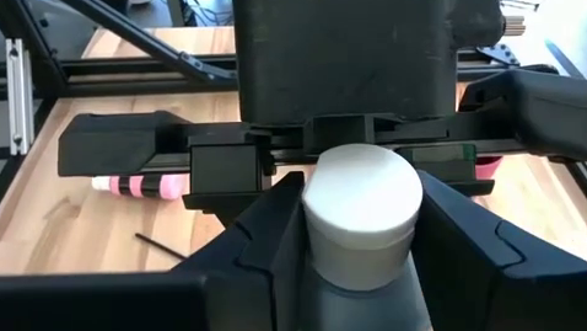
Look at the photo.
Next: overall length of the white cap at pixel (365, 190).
33 millimeters
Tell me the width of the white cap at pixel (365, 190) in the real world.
23 millimeters
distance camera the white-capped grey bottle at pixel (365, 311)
89 millimeters
